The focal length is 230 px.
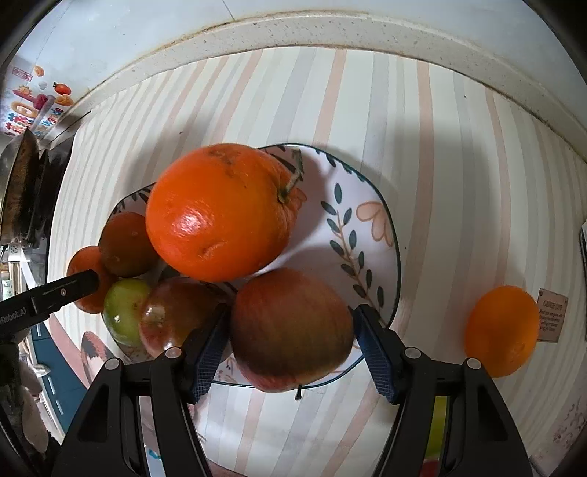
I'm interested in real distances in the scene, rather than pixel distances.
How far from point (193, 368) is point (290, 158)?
130 millimetres

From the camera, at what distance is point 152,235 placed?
0.10m

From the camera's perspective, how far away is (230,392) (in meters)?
0.16

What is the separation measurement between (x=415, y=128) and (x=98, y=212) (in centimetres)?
38.0

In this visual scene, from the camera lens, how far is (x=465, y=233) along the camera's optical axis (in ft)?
0.44

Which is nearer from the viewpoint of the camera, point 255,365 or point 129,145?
point 255,365

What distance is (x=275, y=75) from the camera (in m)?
0.18

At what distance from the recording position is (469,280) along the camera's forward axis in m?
0.13

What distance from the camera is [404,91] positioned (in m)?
0.15

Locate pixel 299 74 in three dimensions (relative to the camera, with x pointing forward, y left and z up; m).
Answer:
(0.172, -0.007, 0.170)

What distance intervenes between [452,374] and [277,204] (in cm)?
10.3

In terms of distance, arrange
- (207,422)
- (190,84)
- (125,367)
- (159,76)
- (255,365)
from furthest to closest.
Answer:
(159,76), (190,84), (207,422), (255,365), (125,367)

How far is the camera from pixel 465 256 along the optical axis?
0.13 metres

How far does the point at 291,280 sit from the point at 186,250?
5.0cm

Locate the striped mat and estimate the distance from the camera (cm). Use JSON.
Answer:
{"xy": [440, 146], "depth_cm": 14.0}

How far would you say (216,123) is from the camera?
18.7cm

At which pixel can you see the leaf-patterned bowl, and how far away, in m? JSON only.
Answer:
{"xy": [367, 205], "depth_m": 0.128}

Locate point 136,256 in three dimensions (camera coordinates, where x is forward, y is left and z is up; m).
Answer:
(0.144, 0.119, -0.006)

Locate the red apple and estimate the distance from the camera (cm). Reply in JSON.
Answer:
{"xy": [289, 326], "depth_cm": 8.7}

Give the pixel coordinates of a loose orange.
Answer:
[500, 330]
